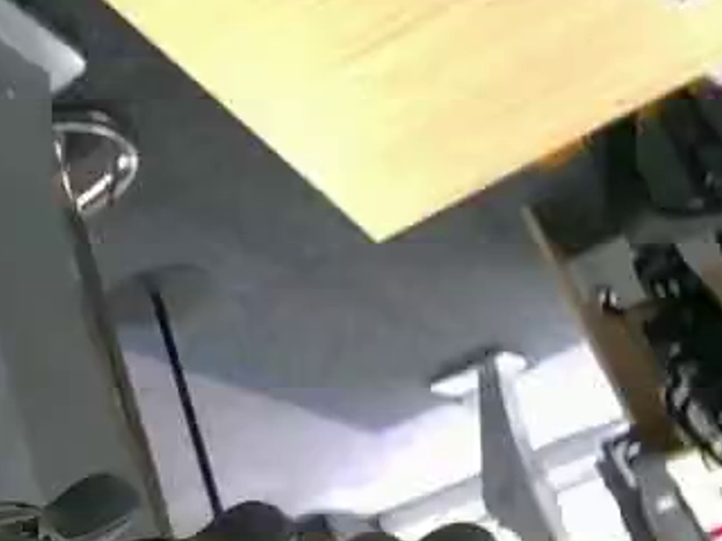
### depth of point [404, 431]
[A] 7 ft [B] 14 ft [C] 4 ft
B

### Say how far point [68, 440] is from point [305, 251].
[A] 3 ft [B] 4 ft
B

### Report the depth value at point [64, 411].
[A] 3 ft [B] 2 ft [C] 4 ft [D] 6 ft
C

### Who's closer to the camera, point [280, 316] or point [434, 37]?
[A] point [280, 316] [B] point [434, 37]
B

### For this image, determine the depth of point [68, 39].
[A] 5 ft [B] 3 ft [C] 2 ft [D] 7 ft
A

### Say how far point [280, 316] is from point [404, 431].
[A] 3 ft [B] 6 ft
B

